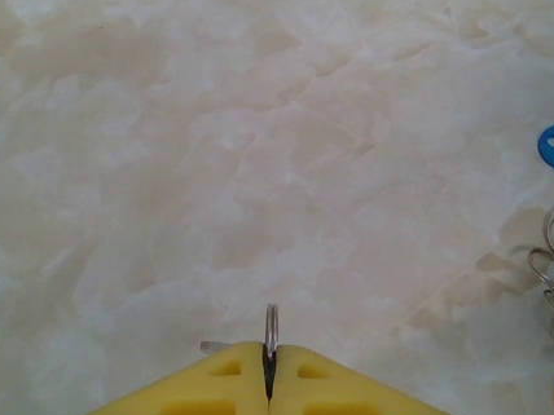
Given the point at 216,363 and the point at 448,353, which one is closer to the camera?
the point at 216,363

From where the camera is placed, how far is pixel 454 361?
0.191m

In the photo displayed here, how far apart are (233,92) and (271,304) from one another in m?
0.101

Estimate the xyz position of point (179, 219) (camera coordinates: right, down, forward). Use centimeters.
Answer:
(-4.1, 0.5, 21.5)

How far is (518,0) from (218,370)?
253 mm

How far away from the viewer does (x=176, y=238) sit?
0.696 ft

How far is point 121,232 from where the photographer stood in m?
0.214

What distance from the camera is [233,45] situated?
0.816 ft

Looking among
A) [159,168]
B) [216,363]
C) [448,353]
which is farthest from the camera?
[159,168]

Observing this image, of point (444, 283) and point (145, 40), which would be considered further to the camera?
point (145, 40)

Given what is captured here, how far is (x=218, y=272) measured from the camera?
206mm

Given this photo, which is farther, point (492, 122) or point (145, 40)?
point (145, 40)

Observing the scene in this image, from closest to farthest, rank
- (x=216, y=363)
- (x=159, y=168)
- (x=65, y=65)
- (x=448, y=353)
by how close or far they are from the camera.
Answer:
(x=216, y=363), (x=448, y=353), (x=159, y=168), (x=65, y=65)

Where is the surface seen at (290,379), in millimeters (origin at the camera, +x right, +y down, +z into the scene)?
(2, 26, 79)

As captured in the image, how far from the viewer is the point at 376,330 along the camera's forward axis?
0.196 meters

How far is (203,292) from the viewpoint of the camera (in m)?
0.203

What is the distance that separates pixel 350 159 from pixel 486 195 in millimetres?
59

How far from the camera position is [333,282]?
0.203m

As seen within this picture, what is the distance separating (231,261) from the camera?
208 millimetres

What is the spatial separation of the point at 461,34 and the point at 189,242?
16.5cm

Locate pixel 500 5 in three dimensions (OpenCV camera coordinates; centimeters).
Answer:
(11.2, -10.2, 25.3)

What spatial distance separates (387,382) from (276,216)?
0.253ft

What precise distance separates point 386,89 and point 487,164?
5.6 cm
